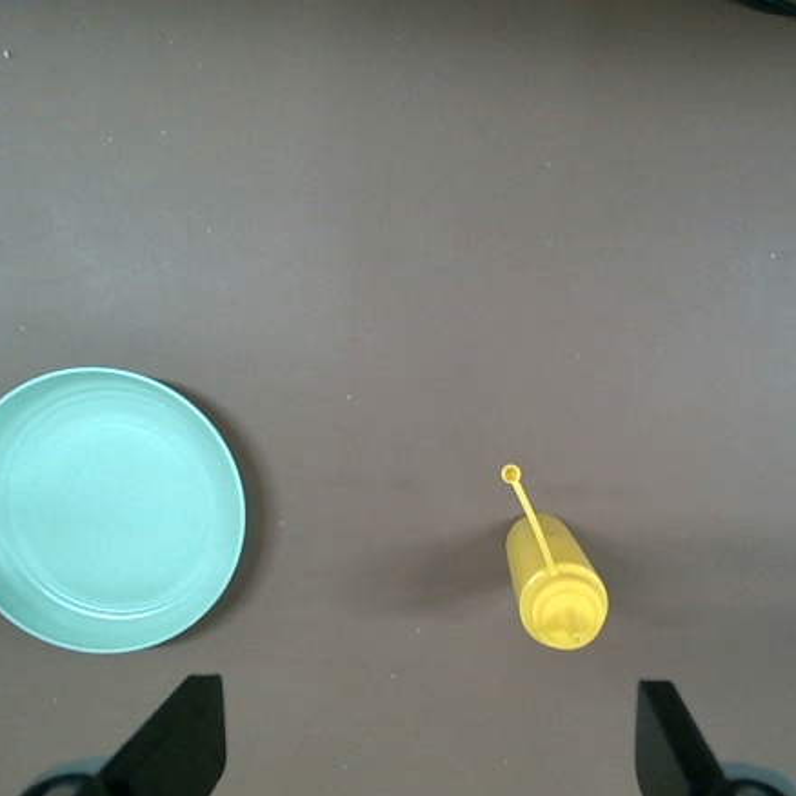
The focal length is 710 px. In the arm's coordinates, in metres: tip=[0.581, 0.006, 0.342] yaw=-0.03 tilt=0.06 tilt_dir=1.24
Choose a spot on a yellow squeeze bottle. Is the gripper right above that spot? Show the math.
Yellow squeeze bottle: pixel (560, 591)
Where the gripper would land: (455, 494)
Error right in the image ≈ 0.056 m
Error up in the image ≈ -0.031 m
Image right, in the arm's axes = (cos(yaw), sin(yaw)) = (cos(-0.03), sin(-0.03)) = (1.000, -0.030)
Image up, in the arm's axes = (-sin(yaw), cos(yaw)) = (0.030, 1.000)
Move = error right × image right + error up × image up = 0.056 × (1.000, -0.030) + (-0.031) × (0.030, 1.000) = (0.055, -0.033) m
Target = tip + move = (0.581, 0.006) + (0.055, -0.033) = (0.636, -0.027) m
Distance to move = √(0.055² + (-0.033)²) = 0.064 m
Lined up (within 0.02 m)? 0.064 ≥ 0.02, so no
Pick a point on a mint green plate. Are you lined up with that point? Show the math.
Mint green plate: pixel (100, 495)
Where the gripper would land: (455, 494)
Error right in the image ≈ -0.251 m
Error up in the image ≈ 0.003 m
Image right, in the arm's axes = (cos(yaw), sin(yaw)) = (cos(-0.03), sin(-0.03)) = (1.000, -0.030)
Image up, in the arm's axes = (-sin(yaw), cos(yaw)) = (0.030, 1.000)
Move = error right × image right + error up × image up = -0.251 × (1.000, -0.030) + 0.003 × (0.030, 1.000) = (-0.251, 0.011) m
Target = tip + move = (0.581, 0.006) + (-0.251, 0.011) = (0.330, 0.017) m
Distance to move = √((-0.251)² + 0.011²) = 0.251 m
Lined up (within 0.02 m)? 0.251 ≥ 0.02, so no
